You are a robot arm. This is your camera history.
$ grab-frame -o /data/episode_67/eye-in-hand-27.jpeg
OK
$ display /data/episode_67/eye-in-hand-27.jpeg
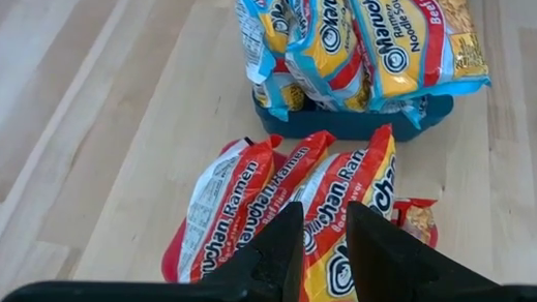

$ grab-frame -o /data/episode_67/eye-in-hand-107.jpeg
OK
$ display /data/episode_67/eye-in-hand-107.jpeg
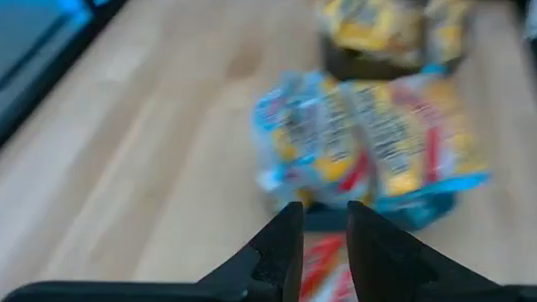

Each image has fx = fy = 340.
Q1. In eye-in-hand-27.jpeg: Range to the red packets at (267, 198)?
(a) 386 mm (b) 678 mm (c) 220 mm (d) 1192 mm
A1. c

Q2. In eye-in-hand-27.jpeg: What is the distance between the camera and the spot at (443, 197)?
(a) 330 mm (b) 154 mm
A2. a

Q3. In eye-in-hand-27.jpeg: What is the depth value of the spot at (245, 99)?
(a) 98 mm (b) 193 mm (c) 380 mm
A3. c

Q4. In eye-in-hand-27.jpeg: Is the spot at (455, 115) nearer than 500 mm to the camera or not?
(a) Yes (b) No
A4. a

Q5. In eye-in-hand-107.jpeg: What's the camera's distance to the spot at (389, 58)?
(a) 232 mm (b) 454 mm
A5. b

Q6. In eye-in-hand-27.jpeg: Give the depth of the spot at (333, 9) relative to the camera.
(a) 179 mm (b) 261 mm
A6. b

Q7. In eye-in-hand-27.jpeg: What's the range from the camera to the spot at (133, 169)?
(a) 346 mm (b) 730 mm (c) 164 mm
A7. a

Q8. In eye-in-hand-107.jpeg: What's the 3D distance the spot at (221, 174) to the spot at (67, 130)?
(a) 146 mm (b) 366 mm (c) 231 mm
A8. c

